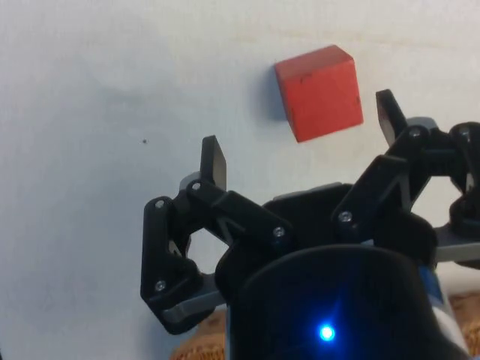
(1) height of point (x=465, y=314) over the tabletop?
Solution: Approximately 0.036 m.
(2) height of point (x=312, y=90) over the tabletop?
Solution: Approximately 0.049 m.
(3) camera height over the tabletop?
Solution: Approximately 0.357 m.
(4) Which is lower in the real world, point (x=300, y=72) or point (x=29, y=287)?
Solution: Point (x=29, y=287).
